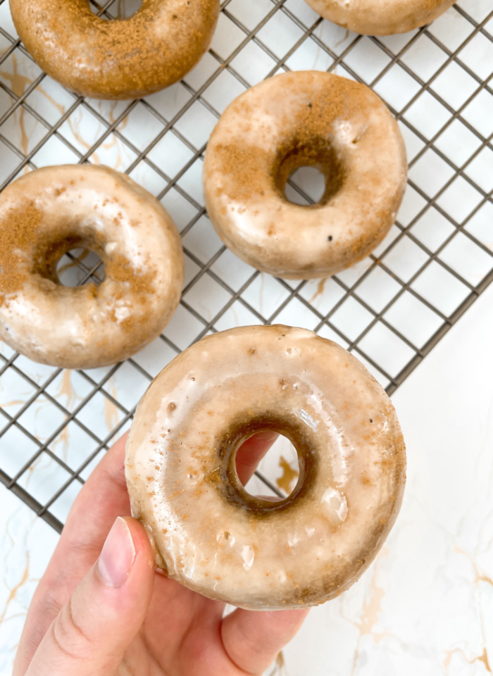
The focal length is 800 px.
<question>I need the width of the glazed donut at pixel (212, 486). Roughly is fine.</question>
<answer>~8 cm</answer>
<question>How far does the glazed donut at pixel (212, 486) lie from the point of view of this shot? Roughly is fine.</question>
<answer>~22 cm</answer>
